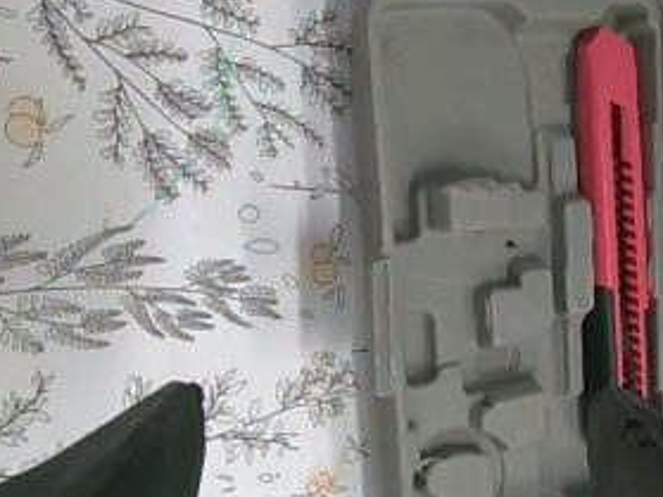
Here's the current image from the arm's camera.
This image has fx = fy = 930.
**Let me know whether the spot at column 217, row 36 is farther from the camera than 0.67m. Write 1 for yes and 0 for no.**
0

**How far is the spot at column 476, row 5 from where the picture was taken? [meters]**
around 0.299m

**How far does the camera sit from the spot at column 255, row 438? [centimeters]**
around 30.0cm

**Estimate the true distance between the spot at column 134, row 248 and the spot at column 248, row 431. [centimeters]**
around 7.0cm

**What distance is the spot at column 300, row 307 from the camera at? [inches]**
around 11.9in

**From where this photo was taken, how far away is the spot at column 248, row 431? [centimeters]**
around 29.9cm

